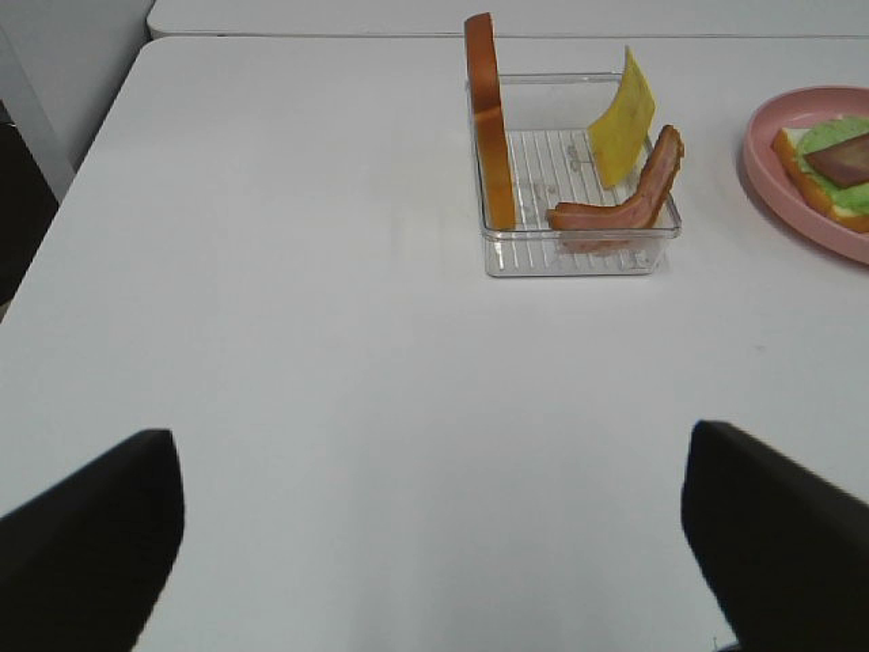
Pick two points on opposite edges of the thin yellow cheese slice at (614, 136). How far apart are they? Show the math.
Physical size ≈ 8.7 cm
Edge pixels: (600, 177), (640, 69)
Apparent size = √((640 - 600)² + (177 - 69)²) = 115 px
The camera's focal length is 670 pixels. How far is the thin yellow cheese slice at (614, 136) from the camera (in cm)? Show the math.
Distance from the camera = focal length · physical size / apparent size = 670 · 8.7 / 115 = 50.7 cm
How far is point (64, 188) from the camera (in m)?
0.599
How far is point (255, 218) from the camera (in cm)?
51.9
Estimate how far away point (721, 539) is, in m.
0.108
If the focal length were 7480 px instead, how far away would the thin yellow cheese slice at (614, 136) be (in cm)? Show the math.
Distance from the camera = focal length · physical size / apparent size = 7480 · 8.7 / 115 = 565.9 cm
